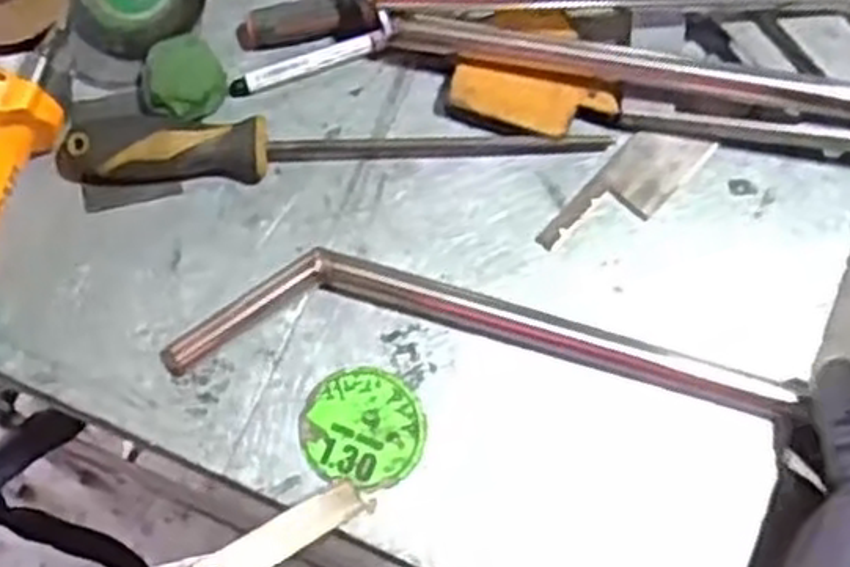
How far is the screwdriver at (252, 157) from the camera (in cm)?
60.4
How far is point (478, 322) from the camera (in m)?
0.574
